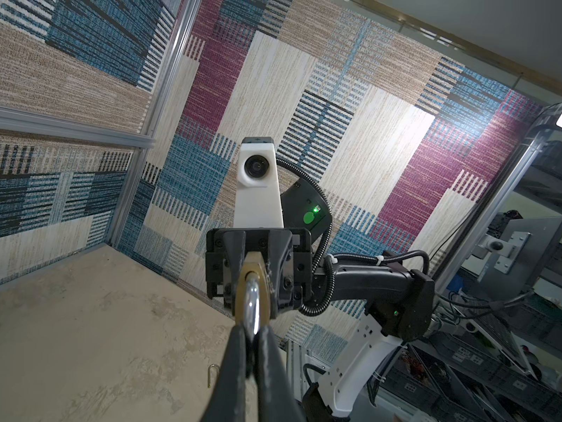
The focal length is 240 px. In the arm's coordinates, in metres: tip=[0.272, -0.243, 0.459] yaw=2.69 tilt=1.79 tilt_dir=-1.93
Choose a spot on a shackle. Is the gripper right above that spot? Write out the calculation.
Shackle: pixel (252, 303)
Where the gripper would land: (253, 340)
Error right in the picture ≈ -0.006 m
Error up in the picture ≈ -0.001 m
Picture right, in the arm's axes = (cos(yaw), sin(yaw)) = (cos(2.69), sin(2.69)) = (-0.900, 0.436)
Picture up, in the arm's axes = (-sin(yaw), cos(yaw)) = (-0.436, -0.900)
Move = error right × picture right + error up × picture up = -0.006 × (-0.900, 0.436) + (-0.001) × (-0.436, -0.900) = (0.006, -0.002) m
Target = tip + move = (0.272, -0.243) + (0.006, -0.002) = (0.278, -0.245) m
Distance to move = √(0.006² + (-0.002)²) = 0.006 m
Lined up (within 0.02 m)? 0.006 < 0.02, so yes
